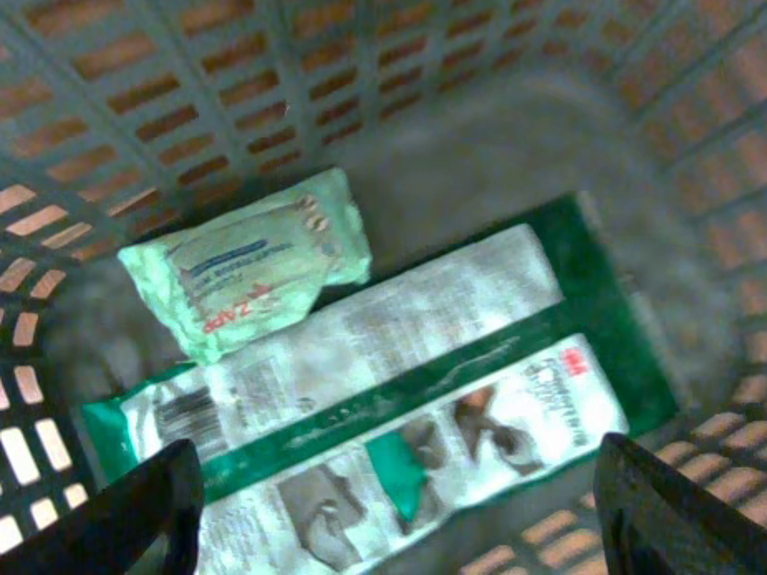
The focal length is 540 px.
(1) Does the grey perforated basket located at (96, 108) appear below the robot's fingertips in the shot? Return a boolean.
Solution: False
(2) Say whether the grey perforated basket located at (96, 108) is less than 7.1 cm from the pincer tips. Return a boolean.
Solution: False
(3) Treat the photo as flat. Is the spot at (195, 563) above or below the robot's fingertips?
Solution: Below
